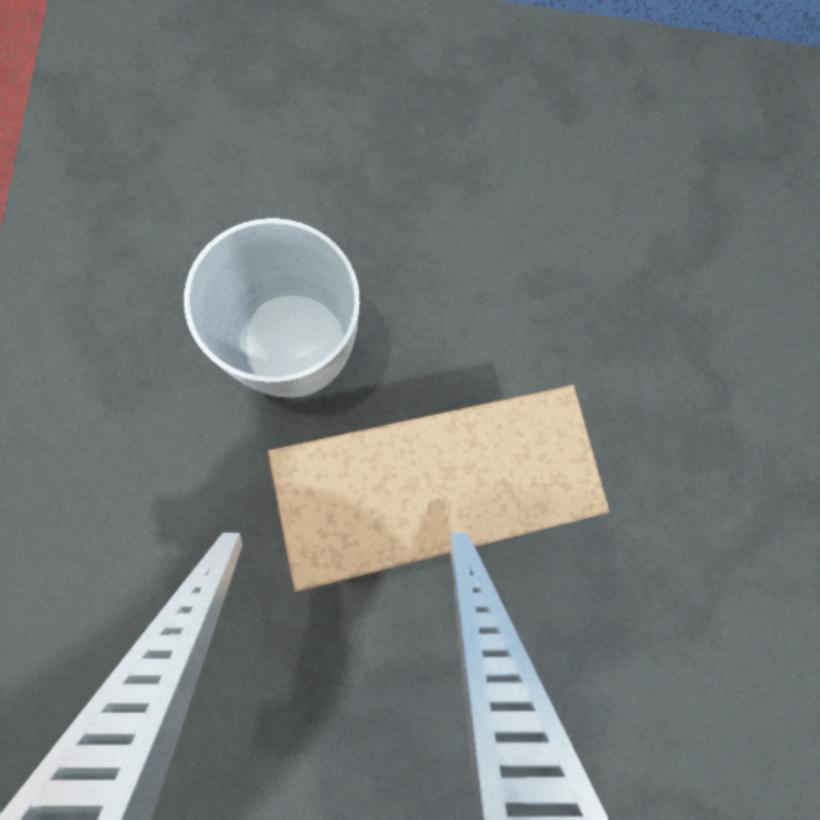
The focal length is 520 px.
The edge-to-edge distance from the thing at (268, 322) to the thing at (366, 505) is 24 millimetres.
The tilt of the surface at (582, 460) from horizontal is 0°.
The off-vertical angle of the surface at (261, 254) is 3°.
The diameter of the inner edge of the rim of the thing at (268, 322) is 55 millimetres.
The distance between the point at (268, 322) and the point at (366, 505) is 113 millimetres.
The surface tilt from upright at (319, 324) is 90°.
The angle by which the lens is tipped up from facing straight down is 11°.
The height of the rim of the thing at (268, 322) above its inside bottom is 53 millimetres.
